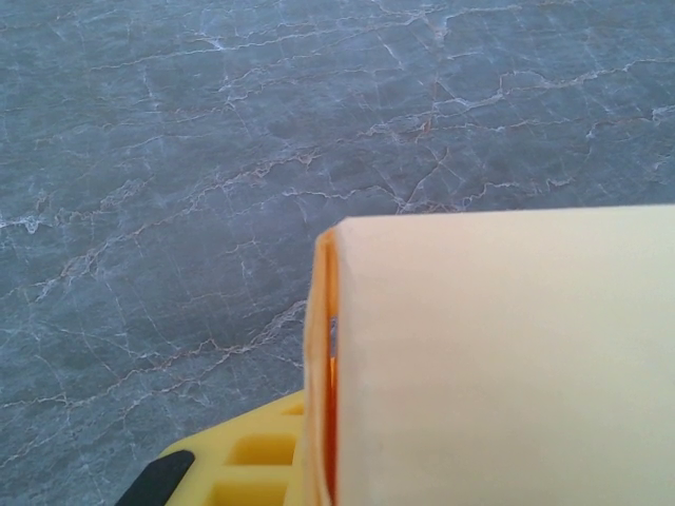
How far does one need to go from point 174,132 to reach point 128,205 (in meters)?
0.046

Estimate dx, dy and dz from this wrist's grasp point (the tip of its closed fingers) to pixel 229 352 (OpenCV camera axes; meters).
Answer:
(-0.042, 0.004, 0.070)

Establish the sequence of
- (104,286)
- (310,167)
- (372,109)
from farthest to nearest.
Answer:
(372,109)
(310,167)
(104,286)

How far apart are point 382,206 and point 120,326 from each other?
0.125 m

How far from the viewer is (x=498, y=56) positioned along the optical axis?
0.255 meters

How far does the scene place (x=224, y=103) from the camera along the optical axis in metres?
0.219

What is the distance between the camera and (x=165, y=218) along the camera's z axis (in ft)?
0.611

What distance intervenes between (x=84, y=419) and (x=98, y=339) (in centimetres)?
2.9

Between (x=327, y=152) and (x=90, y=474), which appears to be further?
(x=327, y=152)

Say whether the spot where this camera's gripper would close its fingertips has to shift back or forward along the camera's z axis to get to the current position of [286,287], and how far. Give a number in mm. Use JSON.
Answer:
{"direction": "forward", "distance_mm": 84}

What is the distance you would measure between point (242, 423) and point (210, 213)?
0.132 m

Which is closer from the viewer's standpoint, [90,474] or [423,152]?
[90,474]

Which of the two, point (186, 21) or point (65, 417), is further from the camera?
point (186, 21)

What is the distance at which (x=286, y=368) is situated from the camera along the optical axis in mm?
163

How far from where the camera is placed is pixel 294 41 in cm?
24.5

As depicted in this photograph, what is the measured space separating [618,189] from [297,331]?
0.185 meters

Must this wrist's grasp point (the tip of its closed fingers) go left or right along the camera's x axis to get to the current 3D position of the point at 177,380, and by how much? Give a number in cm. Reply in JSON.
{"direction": "left", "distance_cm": 6.0}

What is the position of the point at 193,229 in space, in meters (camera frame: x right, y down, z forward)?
(-0.062, -0.011, 0.185)

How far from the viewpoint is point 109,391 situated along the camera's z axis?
153mm

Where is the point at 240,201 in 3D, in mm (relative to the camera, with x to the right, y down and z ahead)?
(-43, -24, 194)

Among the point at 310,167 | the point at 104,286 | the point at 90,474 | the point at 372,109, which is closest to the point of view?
the point at 90,474

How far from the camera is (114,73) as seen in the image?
0.221m

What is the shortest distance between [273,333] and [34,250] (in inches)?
4.26

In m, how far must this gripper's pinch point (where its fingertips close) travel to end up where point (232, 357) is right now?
0.080

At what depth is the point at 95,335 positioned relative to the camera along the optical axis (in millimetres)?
162

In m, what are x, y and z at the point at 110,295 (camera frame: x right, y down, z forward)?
(-0.091, 0.017, 0.169)

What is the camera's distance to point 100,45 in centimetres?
22.9
